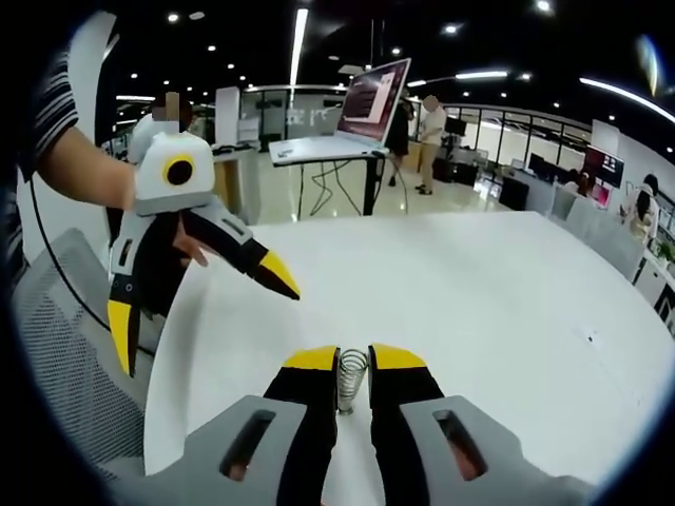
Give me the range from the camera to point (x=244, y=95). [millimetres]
3971 millimetres
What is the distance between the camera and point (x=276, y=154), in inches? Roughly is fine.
17 inches
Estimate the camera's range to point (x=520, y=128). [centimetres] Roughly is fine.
322 centimetres
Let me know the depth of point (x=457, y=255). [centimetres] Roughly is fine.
38 centimetres
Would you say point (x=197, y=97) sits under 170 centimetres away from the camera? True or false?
False
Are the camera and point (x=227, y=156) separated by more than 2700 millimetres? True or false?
False
